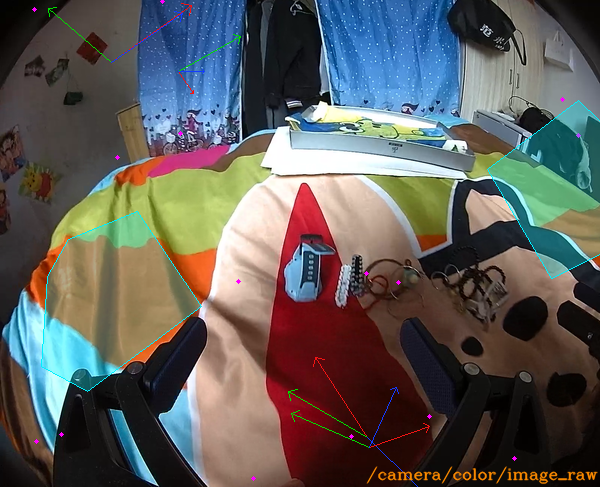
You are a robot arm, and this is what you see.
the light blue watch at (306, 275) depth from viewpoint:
24.1 cm
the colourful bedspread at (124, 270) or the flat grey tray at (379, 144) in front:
The colourful bedspread
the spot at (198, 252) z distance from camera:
29.5 cm
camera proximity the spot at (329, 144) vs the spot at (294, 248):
The spot at (294, 248)
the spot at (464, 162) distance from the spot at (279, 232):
34.5 cm
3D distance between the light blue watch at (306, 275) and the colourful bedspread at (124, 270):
27.4 cm
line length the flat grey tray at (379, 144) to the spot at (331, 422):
38.2 cm
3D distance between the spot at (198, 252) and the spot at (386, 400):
28.3 cm
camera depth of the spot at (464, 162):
31.2 cm
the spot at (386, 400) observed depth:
14.6 cm
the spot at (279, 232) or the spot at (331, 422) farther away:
The spot at (279, 232)
